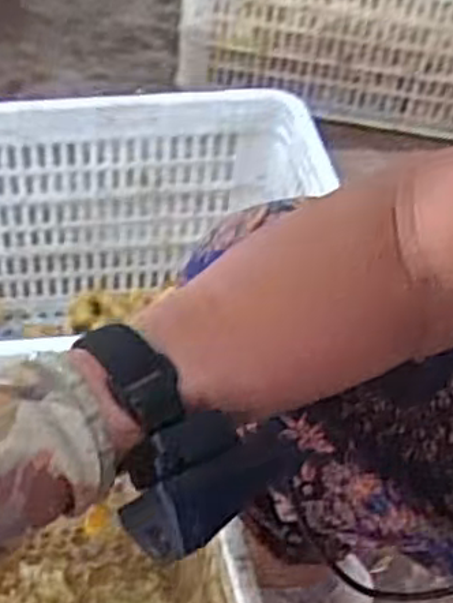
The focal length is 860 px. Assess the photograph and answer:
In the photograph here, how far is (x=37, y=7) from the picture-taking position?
5.336 ft

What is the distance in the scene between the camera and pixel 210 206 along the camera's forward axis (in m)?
1.08

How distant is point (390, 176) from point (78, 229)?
0.67m

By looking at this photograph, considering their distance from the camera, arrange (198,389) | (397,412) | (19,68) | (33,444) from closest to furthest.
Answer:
(33,444), (198,389), (397,412), (19,68)

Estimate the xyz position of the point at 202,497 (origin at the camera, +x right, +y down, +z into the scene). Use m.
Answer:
(-0.009, 0.076, 0.330)

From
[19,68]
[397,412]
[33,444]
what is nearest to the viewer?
[33,444]

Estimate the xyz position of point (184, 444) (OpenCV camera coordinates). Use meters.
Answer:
(-0.016, 0.055, 0.331)

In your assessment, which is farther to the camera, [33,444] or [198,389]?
[198,389]

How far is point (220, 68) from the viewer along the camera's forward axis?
4.783 ft

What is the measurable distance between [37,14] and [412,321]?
136.6 cm

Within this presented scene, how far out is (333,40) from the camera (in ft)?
4.57

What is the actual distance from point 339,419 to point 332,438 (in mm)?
13

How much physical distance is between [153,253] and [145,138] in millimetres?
161

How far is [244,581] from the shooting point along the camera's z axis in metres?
0.54

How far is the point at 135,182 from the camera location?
101.2 centimetres

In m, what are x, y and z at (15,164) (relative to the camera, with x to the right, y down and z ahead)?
(-0.230, -0.147, 0.957)

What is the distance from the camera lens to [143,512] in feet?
1.06

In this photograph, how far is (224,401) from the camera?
0.36 meters

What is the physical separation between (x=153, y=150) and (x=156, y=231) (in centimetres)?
11.2

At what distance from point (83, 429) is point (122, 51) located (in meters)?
1.33

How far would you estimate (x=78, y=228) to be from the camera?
1035 mm
